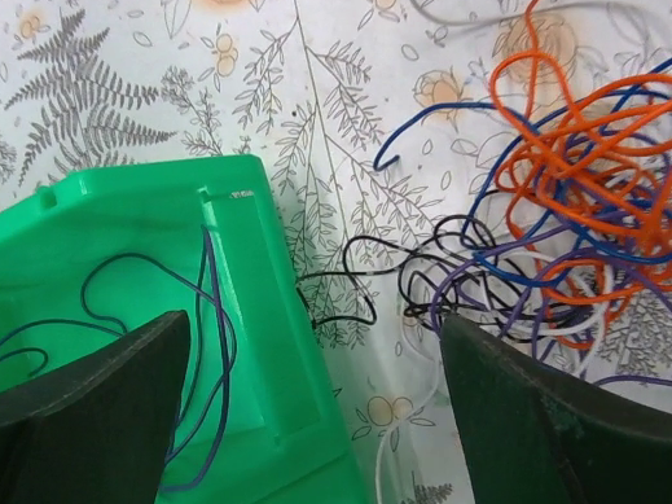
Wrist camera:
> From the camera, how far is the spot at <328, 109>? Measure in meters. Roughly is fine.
0.22 meters.
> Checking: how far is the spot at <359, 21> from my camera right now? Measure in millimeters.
216 millimeters, roughly.
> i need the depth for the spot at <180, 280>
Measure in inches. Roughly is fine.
9 inches or so.
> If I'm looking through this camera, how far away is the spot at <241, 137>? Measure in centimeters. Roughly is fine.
About 23 centimeters from the camera.
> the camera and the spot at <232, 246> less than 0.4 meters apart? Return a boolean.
true
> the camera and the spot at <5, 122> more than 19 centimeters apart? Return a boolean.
true
